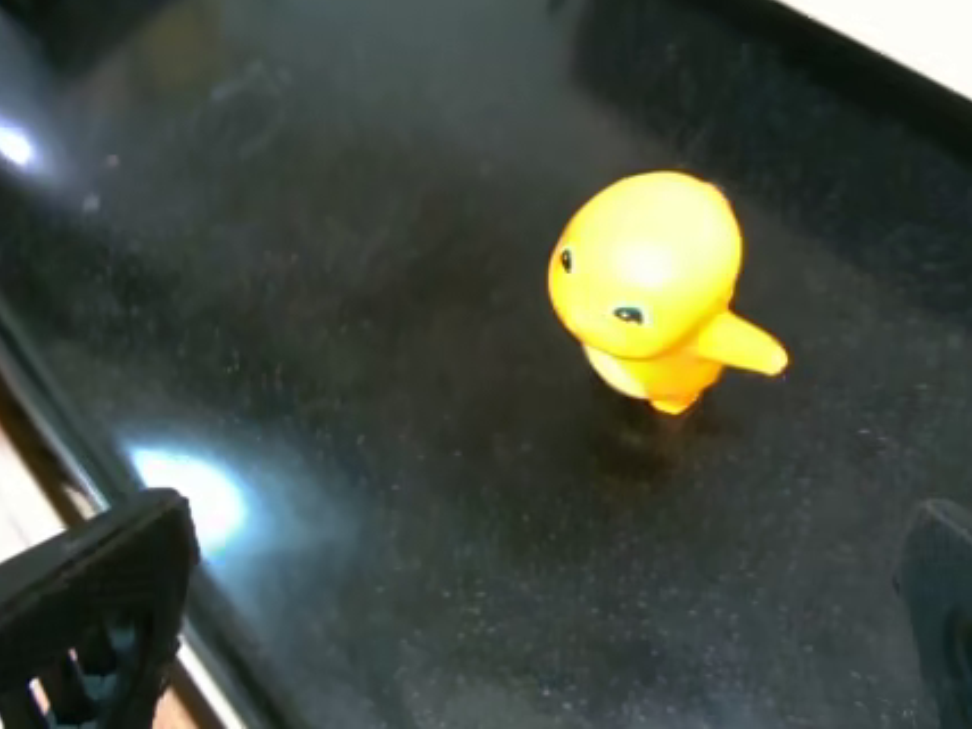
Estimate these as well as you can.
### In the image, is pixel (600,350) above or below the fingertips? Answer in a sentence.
Pixel (600,350) appears above the fingertips in the image.

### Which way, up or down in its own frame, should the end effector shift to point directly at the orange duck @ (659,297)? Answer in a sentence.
You'd move down.

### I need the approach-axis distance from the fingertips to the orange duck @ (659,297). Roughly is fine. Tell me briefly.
Still 161 mm.

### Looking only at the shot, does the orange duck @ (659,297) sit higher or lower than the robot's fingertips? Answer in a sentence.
In the shot, the orange duck @ (659,297) appears higher than the robot's fingertips.

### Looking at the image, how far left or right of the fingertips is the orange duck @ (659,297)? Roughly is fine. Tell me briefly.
Around 43 mm to the right.

